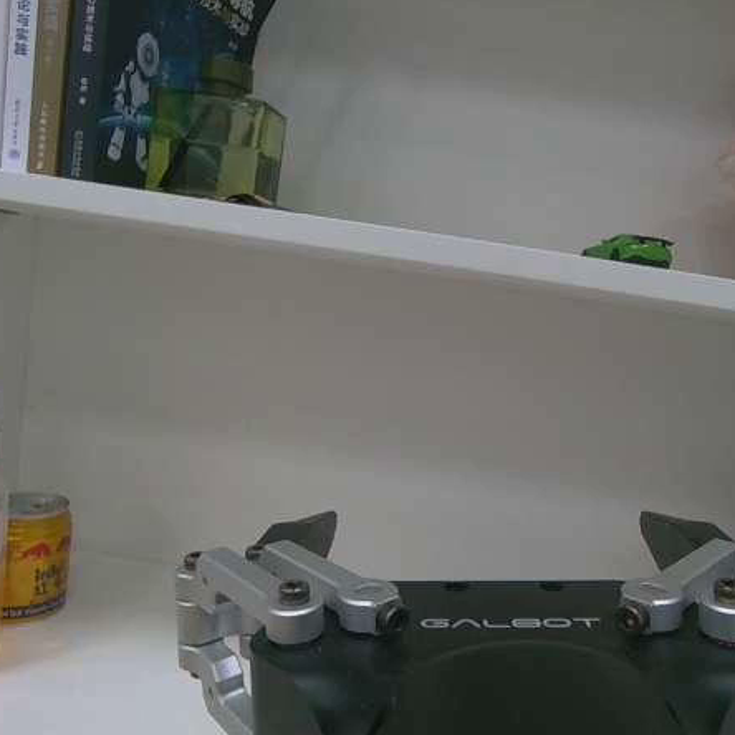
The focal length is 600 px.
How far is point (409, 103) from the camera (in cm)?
53.5
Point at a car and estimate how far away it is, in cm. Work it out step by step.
Position in the image: (628, 250)
Edges: (596, 243), (673, 255)
Size in the image = √((673 − 596)² + (255 − 243)²) = 78 px
Physical size ≈ 5.1 cm
Distance from the camera = focal length × physical size ÷ size in the image = 600 × 5.1 ÷ 78 = 39.2 cm
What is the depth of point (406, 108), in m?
0.535
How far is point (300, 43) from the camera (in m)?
0.532
